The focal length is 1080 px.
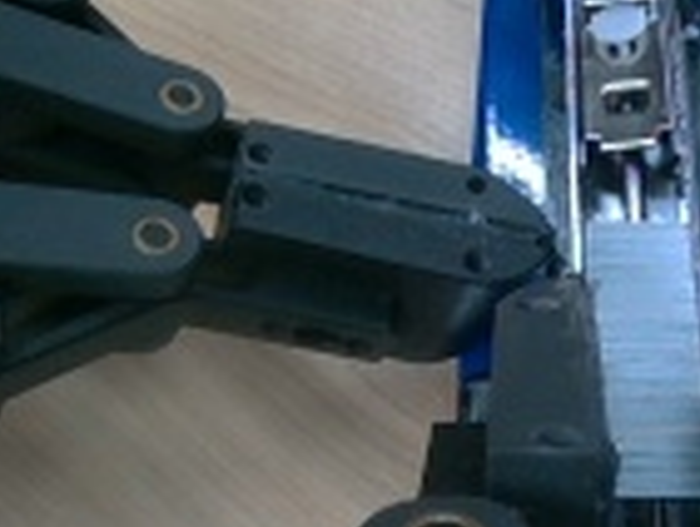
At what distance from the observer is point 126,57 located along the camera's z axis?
13.2 cm

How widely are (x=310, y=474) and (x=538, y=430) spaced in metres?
0.10

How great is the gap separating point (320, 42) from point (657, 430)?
12.4 cm

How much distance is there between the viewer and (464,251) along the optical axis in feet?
0.42

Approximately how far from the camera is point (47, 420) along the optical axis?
18.6 centimetres

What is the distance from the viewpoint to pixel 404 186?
0.13m

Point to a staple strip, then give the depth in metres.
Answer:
(652, 370), 0.096 metres

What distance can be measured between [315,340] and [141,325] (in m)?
0.02

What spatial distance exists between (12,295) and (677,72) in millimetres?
80

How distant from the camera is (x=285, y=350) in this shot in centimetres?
17.5

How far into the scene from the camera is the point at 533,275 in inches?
4.90

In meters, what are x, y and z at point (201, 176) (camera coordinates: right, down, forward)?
(-0.017, -0.010, 0.137)

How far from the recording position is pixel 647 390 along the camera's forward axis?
0.10 metres

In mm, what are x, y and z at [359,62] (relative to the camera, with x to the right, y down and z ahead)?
(3, -35, 195)

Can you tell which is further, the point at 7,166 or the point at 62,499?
the point at 62,499

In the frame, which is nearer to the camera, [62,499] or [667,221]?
[667,221]

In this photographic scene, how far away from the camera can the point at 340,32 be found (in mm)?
200

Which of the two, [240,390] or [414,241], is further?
[240,390]
